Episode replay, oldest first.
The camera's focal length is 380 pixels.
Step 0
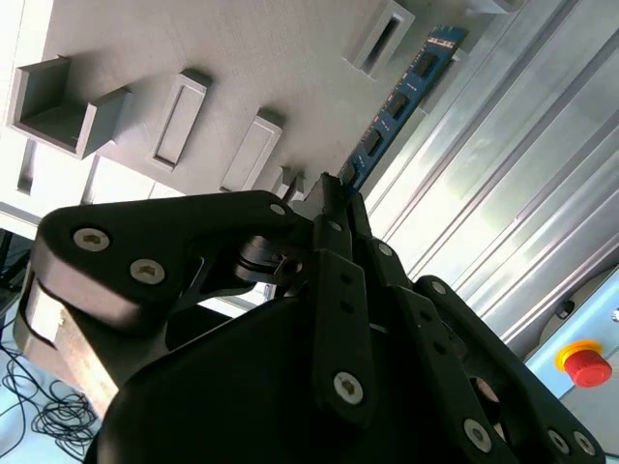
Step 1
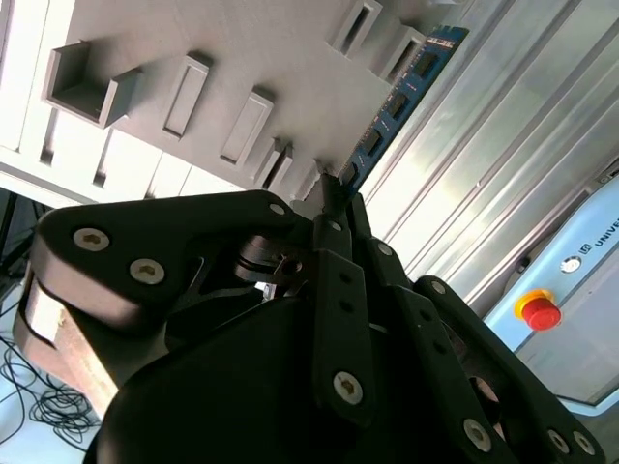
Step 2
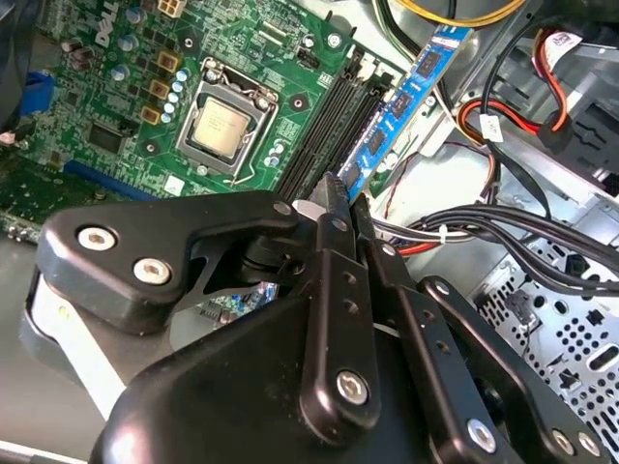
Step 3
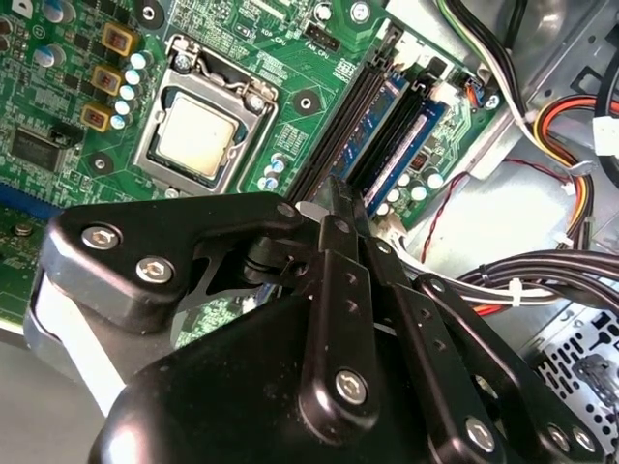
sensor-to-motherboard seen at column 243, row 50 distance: 0.16 meters
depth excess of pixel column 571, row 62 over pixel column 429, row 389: 0.10 meters
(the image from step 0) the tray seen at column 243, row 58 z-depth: 0.21 meters
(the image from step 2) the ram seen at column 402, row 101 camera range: 0.16 meters
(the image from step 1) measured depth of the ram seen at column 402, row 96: 0.15 meters
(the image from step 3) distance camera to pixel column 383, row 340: 0.09 meters
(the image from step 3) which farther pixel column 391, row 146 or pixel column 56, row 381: pixel column 56, row 381
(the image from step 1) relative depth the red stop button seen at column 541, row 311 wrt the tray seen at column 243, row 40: 0.08 meters
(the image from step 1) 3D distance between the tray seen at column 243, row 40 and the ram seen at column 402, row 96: 0.15 meters
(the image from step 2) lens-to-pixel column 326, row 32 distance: 0.23 meters
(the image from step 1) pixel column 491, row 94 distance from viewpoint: 0.28 meters
